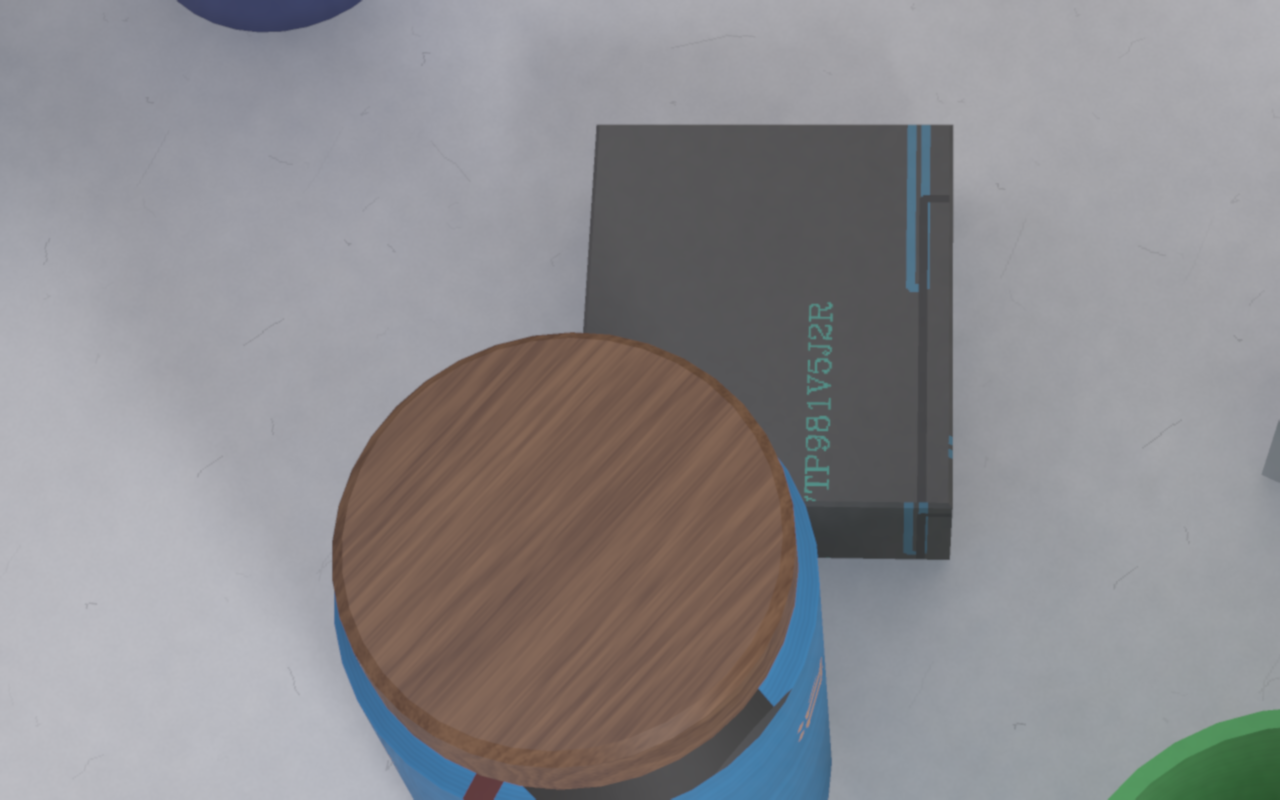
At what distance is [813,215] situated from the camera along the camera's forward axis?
534 millimetres

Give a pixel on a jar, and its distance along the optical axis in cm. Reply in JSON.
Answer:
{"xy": [582, 585], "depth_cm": 40.6}

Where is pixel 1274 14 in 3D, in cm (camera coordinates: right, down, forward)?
(13.6, -8.3, 57.7)

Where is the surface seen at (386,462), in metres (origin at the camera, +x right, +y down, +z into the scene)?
(-0.039, 0.010, 0.417)

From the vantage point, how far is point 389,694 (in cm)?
40.3

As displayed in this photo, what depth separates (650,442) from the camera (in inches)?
16.32

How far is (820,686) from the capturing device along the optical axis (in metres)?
0.449

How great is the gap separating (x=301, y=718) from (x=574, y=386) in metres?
0.139

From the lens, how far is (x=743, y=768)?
1.379 feet

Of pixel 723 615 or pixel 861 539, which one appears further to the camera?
pixel 861 539

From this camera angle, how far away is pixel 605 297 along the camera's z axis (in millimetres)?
530

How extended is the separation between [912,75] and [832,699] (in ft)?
0.463

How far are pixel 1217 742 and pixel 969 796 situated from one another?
96 millimetres

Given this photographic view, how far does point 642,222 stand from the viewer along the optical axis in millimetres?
537

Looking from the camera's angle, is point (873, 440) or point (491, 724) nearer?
point (491, 724)

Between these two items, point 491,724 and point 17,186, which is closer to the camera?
point 491,724

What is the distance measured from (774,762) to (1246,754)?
0.249 ft

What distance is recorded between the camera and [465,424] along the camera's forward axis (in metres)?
0.419
